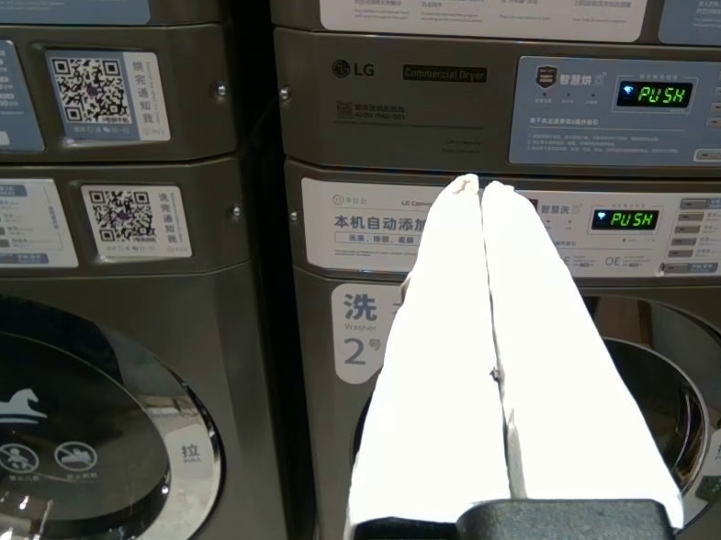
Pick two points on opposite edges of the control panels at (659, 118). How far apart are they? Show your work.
True size ≈ 10.3 cm
Endpoints: (659, 166), (661, 61)
Apparent size = sqrt((661 - 659)^2 + (166 - 61)^2) = 105 px
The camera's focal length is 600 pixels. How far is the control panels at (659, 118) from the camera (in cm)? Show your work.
Depth = focal length * true size / apparent size = 600 * 10.3 / 105 = 58.9 cm
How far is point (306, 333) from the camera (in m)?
0.733
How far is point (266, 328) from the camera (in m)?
0.758
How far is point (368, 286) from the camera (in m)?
0.673
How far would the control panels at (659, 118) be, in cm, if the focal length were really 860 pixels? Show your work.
Depth = focal length * true size / apparent size = 860 * 10.3 / 105 = 84.4 cm
